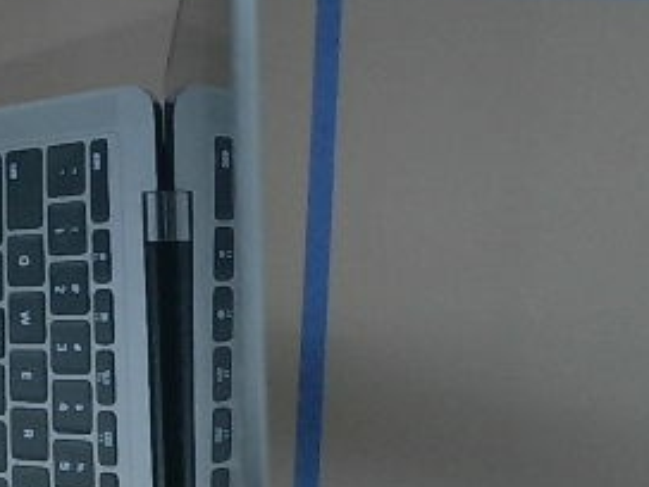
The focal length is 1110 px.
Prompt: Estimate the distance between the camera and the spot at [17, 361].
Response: about 399 millimeters

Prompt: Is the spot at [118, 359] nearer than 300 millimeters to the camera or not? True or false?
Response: false

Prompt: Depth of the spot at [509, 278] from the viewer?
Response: about 450 millimeters

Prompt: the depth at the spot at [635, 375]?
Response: about 453 millimeters

